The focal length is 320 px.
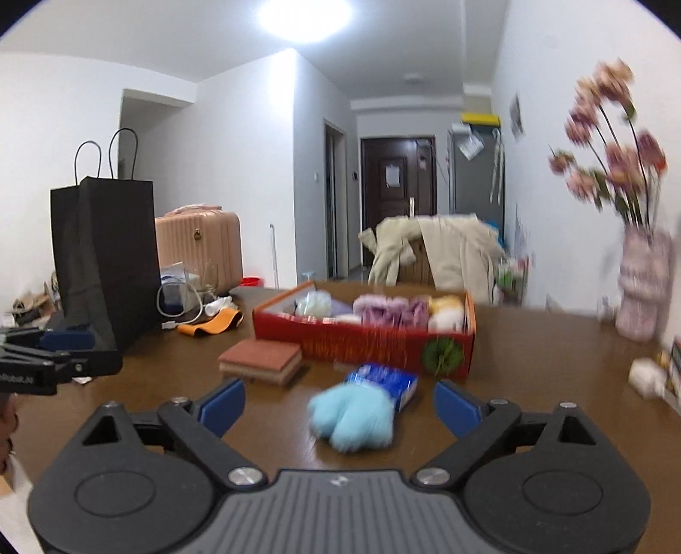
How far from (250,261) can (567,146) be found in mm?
2989

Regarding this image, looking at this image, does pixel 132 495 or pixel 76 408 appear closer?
pixel 132 495

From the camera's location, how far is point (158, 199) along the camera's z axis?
356.6 centimetres

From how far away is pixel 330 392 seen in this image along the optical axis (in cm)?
31.0

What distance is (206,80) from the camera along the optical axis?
3.030m

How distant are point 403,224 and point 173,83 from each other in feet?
11.010

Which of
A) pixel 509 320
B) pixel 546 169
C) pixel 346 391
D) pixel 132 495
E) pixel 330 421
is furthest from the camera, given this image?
pixel 546 169

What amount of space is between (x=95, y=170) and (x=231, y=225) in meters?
2.451

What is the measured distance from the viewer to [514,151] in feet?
7.139

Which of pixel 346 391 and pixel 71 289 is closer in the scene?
pixel 346 391

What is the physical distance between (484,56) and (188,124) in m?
3.327

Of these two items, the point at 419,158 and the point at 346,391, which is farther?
the point at 419,158

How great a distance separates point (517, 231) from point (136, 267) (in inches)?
96.29

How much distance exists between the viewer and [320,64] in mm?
3102

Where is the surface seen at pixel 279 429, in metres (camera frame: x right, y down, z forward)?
(-0.065, 0.159, 0.302)

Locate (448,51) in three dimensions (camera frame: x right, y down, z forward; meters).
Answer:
(1.108, -2.399, 2.580)

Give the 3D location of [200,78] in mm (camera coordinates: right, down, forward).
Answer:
(-1658, -2431, 3026)

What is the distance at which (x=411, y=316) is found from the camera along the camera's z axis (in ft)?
1.703

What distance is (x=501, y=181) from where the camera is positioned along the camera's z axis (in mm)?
2725

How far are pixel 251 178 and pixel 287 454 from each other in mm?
3177

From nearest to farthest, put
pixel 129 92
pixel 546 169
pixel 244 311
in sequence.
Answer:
pixel 244 311 → pixel 546 169 → pixel 129 92

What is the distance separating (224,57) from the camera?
8.626ft

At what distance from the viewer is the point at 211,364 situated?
44.8cm
